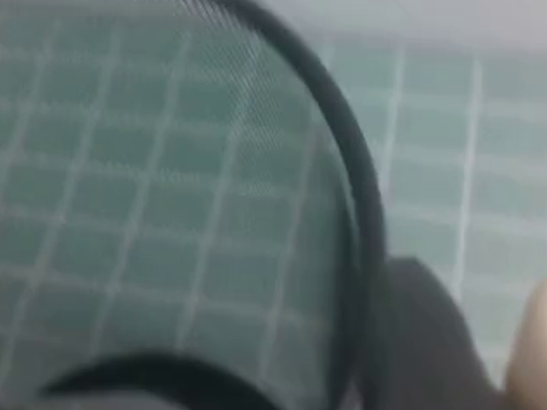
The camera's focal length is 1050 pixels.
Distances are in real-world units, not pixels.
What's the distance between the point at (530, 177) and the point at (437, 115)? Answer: 2.3 inches
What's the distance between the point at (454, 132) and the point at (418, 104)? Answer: 1.0 inches
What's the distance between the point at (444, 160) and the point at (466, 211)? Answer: 1.3 inches
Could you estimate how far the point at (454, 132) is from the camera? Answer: 22.3 inches
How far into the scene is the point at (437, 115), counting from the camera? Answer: 22.5 inches
